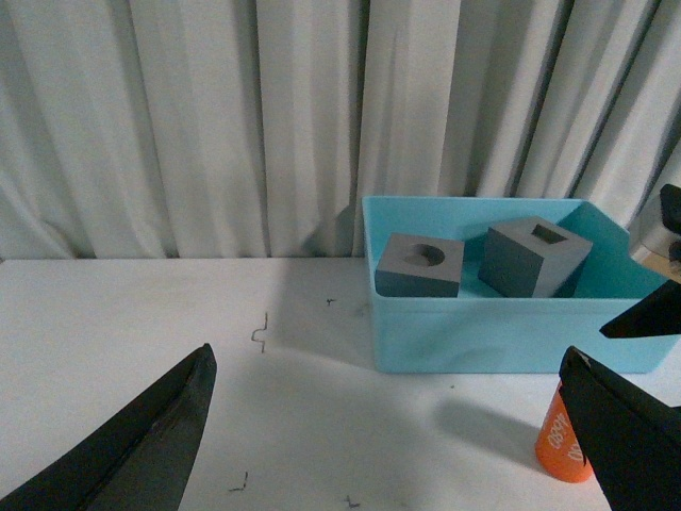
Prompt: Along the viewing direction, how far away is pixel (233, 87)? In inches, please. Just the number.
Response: 19.5

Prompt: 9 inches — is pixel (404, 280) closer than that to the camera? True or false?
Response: False

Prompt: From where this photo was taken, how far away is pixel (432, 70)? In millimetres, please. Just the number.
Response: 485

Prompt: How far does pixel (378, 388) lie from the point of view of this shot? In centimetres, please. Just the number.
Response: 42.7

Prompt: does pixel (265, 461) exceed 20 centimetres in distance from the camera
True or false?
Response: True

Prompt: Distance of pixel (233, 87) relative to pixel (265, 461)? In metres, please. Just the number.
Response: 0.402

